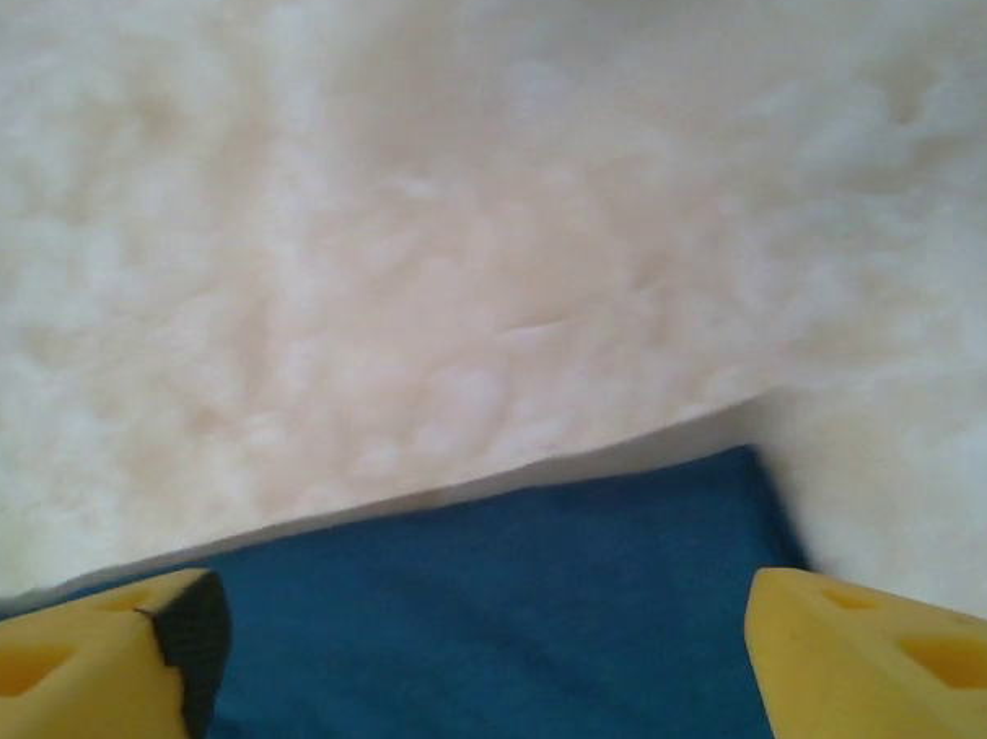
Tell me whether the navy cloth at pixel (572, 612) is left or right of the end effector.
Right.
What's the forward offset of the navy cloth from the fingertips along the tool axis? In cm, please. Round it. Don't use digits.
Seven centimetres.
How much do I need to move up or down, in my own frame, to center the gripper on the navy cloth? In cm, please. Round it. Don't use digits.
Down by eight centimetres.
